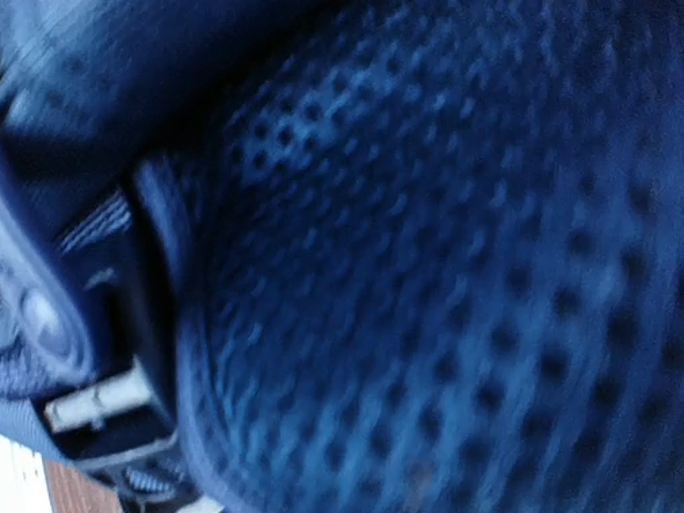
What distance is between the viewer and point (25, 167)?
0.05m

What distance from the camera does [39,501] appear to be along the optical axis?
0.26m

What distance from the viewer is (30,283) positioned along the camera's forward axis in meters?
0.05

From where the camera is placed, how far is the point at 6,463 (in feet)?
1.01
